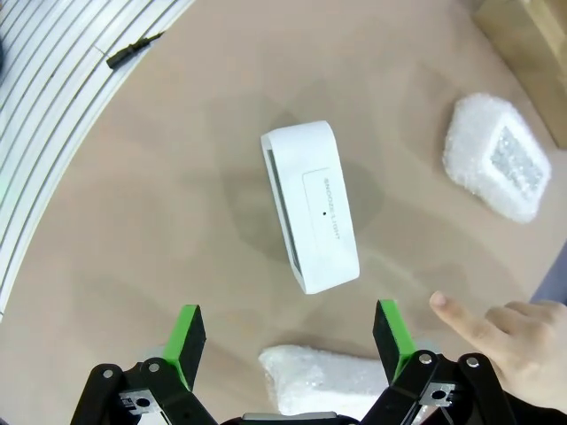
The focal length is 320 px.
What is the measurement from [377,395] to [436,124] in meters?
0.290

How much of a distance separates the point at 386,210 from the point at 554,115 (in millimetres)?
285

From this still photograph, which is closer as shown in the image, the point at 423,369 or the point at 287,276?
the point at 423,369

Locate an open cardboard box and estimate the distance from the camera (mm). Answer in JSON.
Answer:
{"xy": [532, 43], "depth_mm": 244}

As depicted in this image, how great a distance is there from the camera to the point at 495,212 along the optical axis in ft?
1.140

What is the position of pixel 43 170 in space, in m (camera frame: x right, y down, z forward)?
(-0.353, -0.072, 0.380)

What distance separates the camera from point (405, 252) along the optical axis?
0.337m

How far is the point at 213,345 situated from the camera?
1.077 ft

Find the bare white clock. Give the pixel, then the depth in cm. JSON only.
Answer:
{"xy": [312, 204], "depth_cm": 23.7}

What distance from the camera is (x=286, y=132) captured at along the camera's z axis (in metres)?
0.230

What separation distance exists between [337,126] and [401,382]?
25.1 cm

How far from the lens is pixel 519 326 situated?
18.1 cm

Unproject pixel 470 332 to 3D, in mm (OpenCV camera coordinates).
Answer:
(135, 82, 196)

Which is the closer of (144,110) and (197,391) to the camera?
(144,110)

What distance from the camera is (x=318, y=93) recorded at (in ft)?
0.949

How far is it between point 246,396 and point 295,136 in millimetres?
303

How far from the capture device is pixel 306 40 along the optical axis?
27.6 cm

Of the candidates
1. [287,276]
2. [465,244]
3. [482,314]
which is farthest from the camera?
[482,314]

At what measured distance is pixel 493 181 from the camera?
0.873 feet
